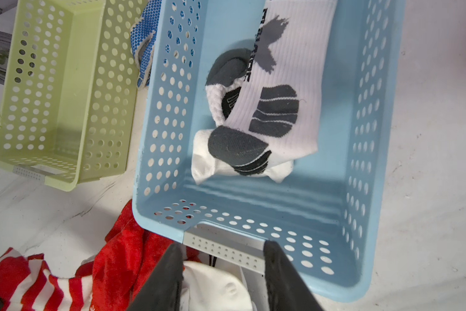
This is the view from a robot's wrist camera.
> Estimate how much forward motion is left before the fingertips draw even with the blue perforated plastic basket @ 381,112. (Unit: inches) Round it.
3
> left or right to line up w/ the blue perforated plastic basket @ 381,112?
right
